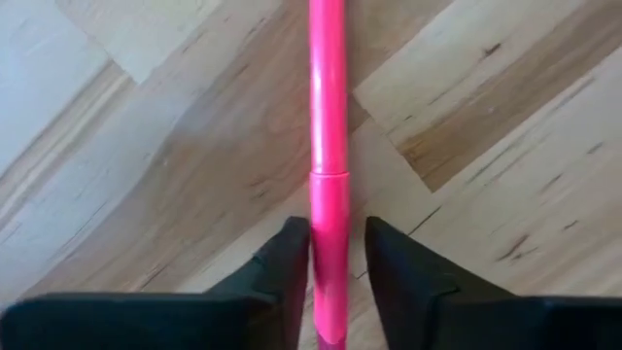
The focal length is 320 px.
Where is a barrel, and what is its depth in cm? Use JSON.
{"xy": [328, 224], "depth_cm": 9.5}
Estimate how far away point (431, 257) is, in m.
0.075
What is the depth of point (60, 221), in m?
0.106
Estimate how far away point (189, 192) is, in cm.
10.5
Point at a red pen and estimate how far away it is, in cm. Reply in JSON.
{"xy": [328, 117], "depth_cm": 8.9}
